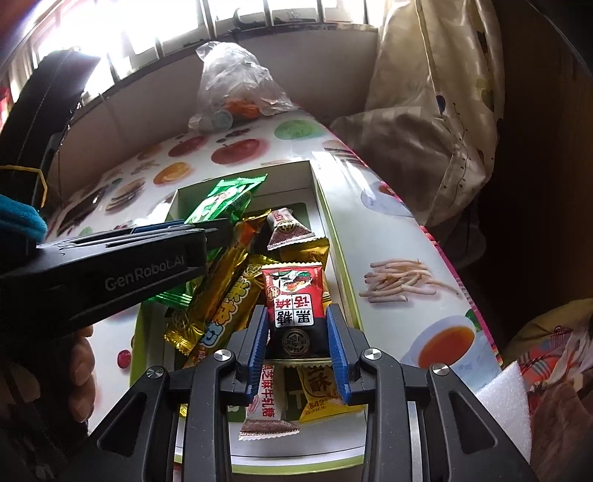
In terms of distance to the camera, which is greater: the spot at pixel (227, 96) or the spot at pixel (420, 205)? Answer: spot at pixel (420, 205)
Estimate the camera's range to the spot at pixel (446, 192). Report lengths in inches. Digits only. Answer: 16.2
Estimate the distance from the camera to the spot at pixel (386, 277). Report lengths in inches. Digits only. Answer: 6.5
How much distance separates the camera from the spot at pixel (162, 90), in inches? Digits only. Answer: 15.5
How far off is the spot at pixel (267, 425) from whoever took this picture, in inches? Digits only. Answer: 4.0
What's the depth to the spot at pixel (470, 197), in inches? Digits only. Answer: 15.3
